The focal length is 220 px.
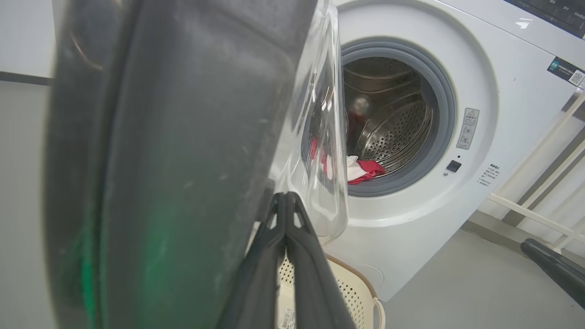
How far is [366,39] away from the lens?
0.414 metres

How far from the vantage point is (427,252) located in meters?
0.556

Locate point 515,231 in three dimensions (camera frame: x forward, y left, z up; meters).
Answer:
(1.388, -1.456, -0.354)

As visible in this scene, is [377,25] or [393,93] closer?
[377,25]

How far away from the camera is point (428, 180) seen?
1.641 feet

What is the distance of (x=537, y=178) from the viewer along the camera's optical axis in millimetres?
1290

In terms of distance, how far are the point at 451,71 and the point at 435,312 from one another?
754mm

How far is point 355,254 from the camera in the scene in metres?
0.611

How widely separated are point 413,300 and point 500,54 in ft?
2.446

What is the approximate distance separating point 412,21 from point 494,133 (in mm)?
263

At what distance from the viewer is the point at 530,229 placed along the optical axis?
1.371 m

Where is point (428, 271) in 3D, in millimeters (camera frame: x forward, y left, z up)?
(891, -553, -384)

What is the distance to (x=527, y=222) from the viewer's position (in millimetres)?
1379

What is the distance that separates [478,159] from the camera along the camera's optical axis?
448 mm

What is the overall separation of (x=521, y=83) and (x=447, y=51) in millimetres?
140

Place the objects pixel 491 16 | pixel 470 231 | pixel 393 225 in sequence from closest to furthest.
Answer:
pixel 491 16 → pixel 393 225 → pixel 470 231

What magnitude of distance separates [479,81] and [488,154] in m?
0.145

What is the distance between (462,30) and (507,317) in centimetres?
107.2

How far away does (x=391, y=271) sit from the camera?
610 millimetres

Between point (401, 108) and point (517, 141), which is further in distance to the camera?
point (401, 108)

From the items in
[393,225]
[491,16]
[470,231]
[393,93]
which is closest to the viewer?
[491,16]

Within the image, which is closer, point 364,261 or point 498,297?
point 364,261

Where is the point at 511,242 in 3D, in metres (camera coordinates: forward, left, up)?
(1.297, -1.337, -0.397)
